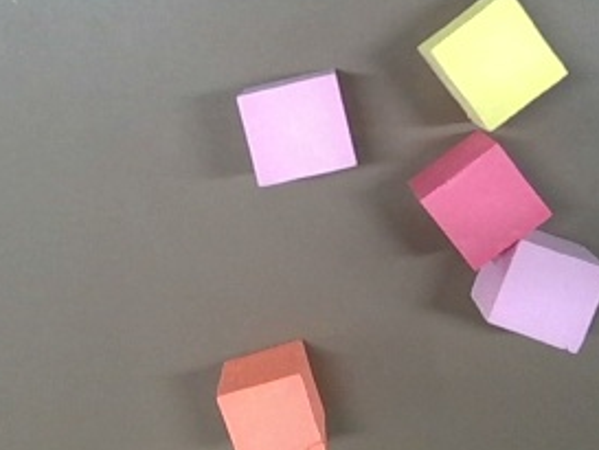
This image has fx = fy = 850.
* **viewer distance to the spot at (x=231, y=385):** 588 mm
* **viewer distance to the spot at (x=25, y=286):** 617 mm
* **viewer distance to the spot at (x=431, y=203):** 541 mm
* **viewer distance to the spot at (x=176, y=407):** 639 mm
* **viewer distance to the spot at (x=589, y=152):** 593 mm
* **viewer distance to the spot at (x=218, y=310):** 621 mm
